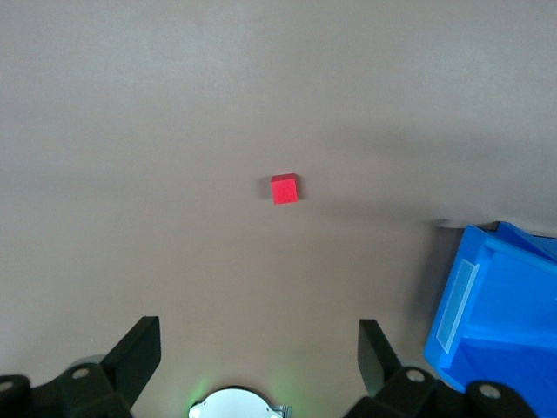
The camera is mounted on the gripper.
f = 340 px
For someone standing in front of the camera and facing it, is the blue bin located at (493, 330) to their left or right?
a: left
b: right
a: left
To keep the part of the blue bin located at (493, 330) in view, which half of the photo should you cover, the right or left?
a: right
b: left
b: left
